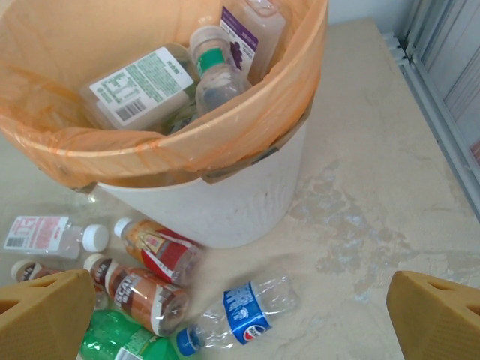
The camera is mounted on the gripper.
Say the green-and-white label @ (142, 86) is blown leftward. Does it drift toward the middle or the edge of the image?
The edge.

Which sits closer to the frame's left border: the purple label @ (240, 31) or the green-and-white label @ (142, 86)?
The green-and-white label.

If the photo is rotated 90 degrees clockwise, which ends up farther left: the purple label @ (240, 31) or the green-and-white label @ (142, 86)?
The green-and-white label.

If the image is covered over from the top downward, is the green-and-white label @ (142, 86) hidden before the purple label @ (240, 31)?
No.

